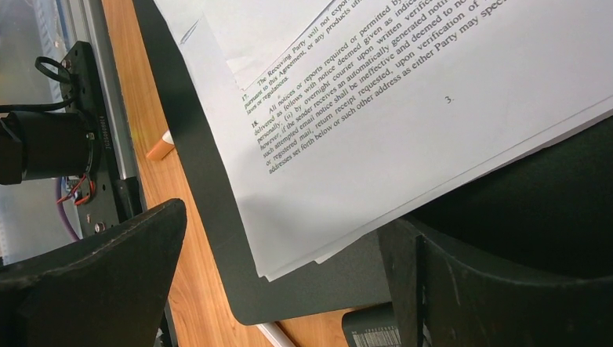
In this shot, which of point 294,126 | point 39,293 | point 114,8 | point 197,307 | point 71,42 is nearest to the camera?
point 39,293

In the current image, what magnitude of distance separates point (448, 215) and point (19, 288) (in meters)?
0.127

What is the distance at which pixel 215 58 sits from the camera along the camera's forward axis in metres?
0.186

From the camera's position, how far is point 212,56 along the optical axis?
188mm

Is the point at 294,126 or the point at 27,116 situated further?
the point at 27,116

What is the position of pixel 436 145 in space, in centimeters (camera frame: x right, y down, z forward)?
(4.7, -1.0, 12.2)

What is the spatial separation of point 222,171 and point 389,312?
0.124 metres

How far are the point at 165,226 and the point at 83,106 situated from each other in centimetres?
27.3

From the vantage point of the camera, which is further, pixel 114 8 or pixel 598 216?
pixel 114 8

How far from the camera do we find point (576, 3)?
0.098m

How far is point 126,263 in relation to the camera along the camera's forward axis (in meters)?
0.097

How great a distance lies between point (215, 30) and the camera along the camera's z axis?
186 mm

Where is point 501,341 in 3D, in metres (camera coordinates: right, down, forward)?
(0.035, 0.031, 0.063)

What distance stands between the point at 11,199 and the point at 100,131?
1.233 ft

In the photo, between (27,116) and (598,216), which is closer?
(598,216)

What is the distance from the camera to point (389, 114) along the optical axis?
5.19 inches

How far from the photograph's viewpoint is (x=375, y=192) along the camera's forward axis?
137 millimetres

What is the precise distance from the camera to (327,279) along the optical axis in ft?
0.570

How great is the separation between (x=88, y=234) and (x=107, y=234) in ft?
1.038

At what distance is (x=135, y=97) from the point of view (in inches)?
11.37

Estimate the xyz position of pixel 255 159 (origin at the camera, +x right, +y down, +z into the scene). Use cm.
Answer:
(-2.5, -0.7, 16.8)

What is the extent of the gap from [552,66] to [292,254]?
12.3cm

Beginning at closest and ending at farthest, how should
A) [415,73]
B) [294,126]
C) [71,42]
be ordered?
[415,73]
[294,126]
[71,42]
